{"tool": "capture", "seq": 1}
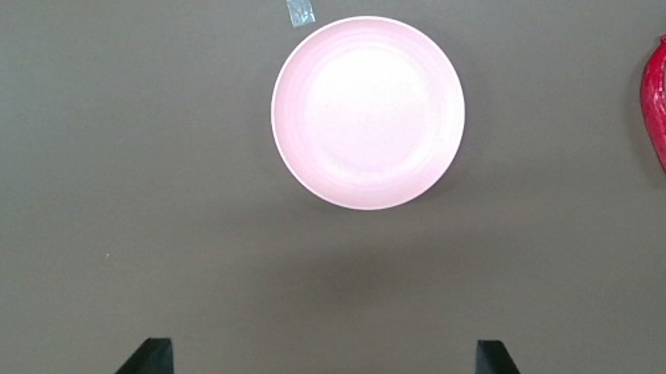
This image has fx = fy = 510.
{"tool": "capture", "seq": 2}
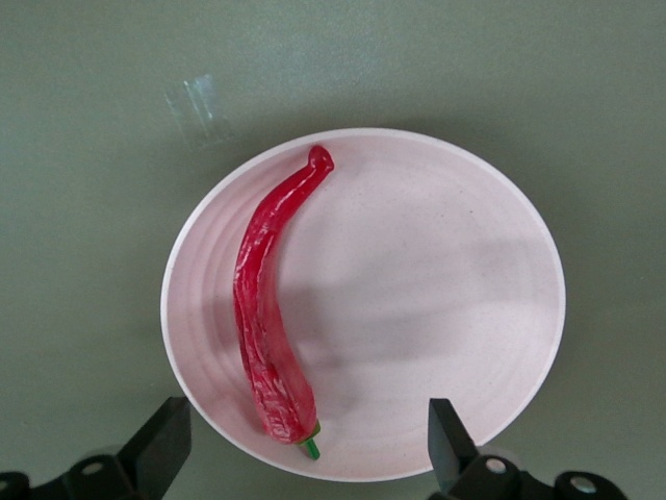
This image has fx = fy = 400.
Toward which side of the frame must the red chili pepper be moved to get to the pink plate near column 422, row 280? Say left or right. right
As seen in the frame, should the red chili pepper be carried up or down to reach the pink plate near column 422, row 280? up
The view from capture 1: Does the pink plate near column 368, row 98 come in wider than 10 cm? yes
